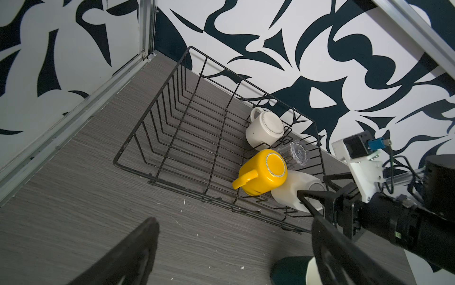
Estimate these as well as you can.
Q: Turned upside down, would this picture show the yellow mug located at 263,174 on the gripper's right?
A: no
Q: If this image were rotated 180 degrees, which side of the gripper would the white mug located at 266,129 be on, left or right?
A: left
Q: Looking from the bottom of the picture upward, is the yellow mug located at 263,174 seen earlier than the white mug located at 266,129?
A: yes
